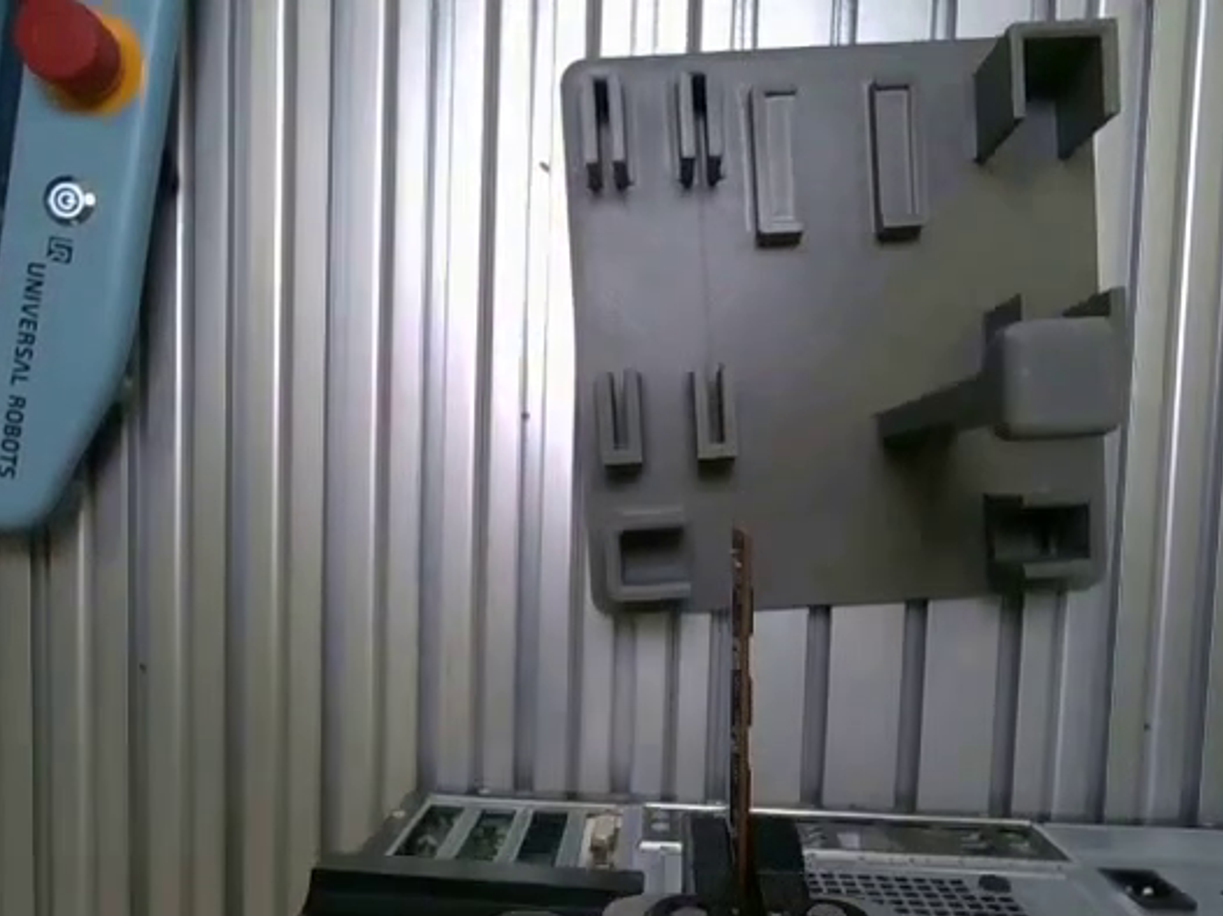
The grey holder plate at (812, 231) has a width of 19.8 cm.
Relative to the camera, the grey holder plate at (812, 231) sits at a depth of 35.6 cm.
